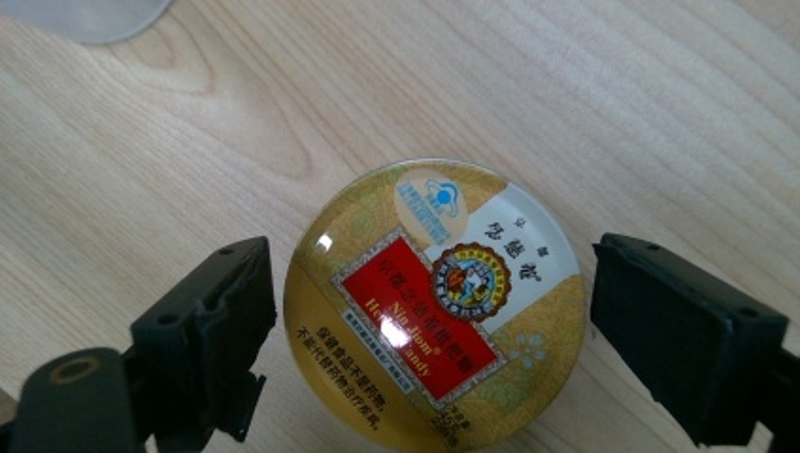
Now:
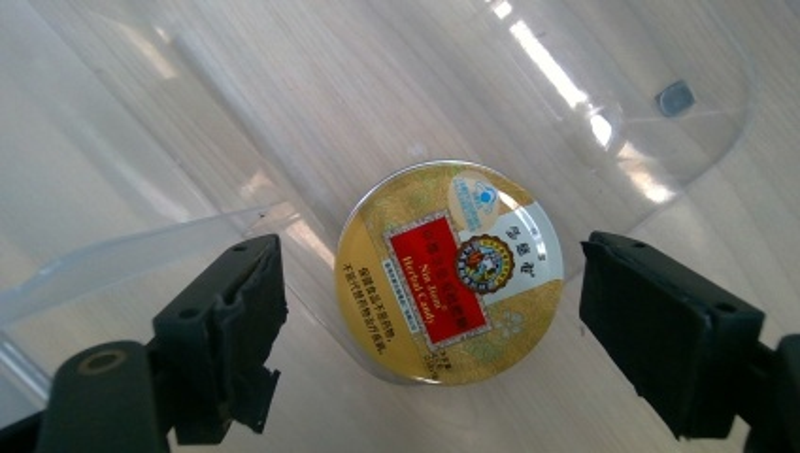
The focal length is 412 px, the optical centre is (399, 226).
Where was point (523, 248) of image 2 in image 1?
moved
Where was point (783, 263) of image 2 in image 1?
out of view
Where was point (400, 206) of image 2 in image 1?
moved
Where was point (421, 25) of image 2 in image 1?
out of view
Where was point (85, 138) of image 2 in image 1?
out of view
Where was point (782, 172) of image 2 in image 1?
out of view
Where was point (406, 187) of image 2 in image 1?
moved
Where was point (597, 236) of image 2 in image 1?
on the gripper
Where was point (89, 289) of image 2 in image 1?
out of view
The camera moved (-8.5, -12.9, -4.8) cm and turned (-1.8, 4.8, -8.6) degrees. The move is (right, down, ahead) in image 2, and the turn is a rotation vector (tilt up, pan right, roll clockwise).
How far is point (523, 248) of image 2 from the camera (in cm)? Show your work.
Match in image 1: it moved, so can't triangulate
Depth by eye ≈ 12.0 cm
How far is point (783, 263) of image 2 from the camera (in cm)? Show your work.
Match in image 1: out of view, so can't triangulate
Depth by eye ≈ 15.0 cm
